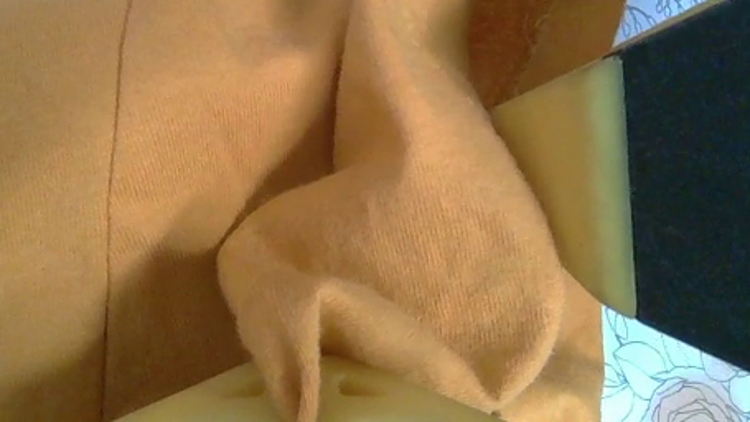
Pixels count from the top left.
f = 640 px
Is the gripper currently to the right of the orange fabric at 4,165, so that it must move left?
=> yes
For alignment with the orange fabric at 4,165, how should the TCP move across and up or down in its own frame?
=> left by 41 mm, then up by 31 mm
